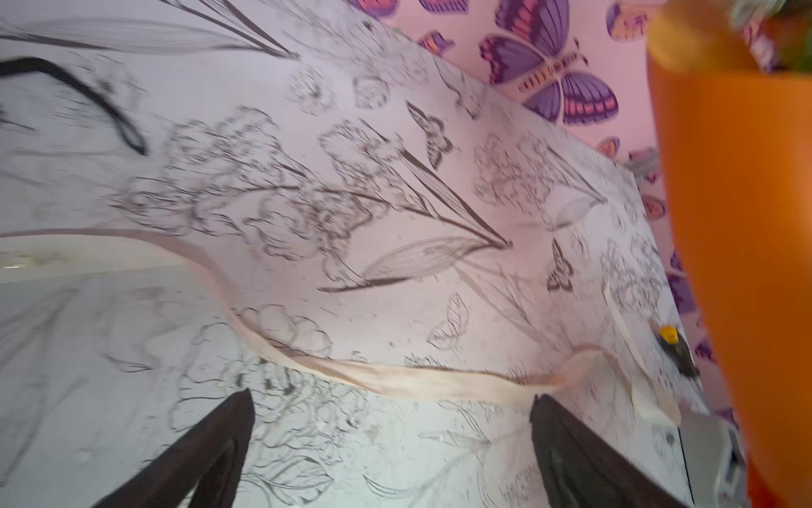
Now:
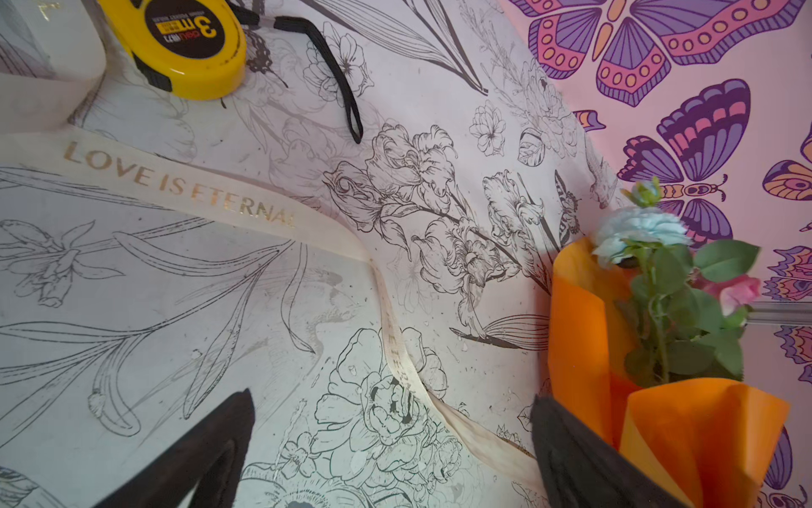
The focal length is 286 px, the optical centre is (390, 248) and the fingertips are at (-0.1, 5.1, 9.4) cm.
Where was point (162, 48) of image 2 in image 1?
out of view
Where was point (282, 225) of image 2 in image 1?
[67, 264]
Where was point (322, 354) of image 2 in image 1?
[161, 366]
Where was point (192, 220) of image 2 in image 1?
out of view
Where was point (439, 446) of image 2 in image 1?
[338, 400]
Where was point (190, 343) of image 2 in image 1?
out of view
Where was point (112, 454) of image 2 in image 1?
out of view
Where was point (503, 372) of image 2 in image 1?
[398, 307]
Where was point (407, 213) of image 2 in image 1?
[230, 201]
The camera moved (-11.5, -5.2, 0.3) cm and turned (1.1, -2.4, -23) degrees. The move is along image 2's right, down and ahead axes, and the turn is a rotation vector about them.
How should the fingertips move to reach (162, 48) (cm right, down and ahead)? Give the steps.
In image 1: out of view, so can't triangulate
Estimated depth ≈ 14.3 cm
Right of the camera ≈ -11.4 cm
Down from the camera ≈ -9.4 cm
From the fingertips = (right, down, depth) − fingertips = (-11.4, -9.4, 14.3) − (-0.1, 5.1, 9.4) = (-11.3, -14.5, 4.9) cm
Would closing now pinch that exact spot? no
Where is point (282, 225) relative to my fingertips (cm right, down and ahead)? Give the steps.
In image 1: (67, 264)
Lens distortion: small
Without the rotation = (67, 264) rotated by (-1.1, 2.4, 23) degrees = (111, 149)
Parallax in x = 111 − 282 = -171 px
Pixels from centre = 111 − 390 = -279 px
Depth = (focal length × move right − pixels from centre × move ahead) / parallax = (286 × (-11.5) − (-279) × 0.3) / (-171) = (-3289 − (-83.7)) / (-171) = -3205.3 / (-171) = 18.7 cm
Right of the camera = (x − centre x) × depth / focal length = (282 − 390) × 18.7 / 286 = -7.1 cm
Down from the camera = (y − centre y) × depth / focal length = (225 − 248) × 18.7 / 286 = -1.5 cm
From the fingertips = (right, down, depth) − fingertips = (-7.1, -1.5, 18.7) − (-0.1, 5.1, 9.4) = (-7.0, -6.6, 9.3) cm
Would closing now pinch that exact spot? no
